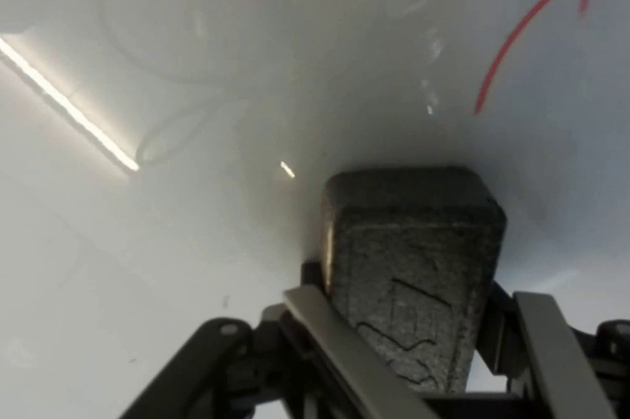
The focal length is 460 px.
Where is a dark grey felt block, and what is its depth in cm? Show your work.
Location: (414, 220)
Edges: (324, 277), (491, 280)
Size in pixels = √((491 - 324)² + (280 - 277)²) = 167 px
Actual size ≈ 4.8 cm
Depth = focal length × actual size / size in pixels = 460 × 4.8 / 167 = 13.2 cm
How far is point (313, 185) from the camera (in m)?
0.15
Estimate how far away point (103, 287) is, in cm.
17.3
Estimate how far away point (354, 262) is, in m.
0.13
